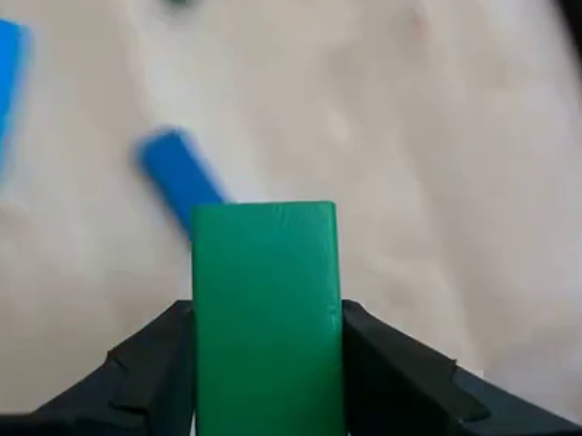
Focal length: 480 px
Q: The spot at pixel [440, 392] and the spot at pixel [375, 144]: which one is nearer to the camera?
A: spot at pixel [440, 392]
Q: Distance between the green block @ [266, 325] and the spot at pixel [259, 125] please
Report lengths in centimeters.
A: 19.0
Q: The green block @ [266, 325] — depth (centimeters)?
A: 9.0
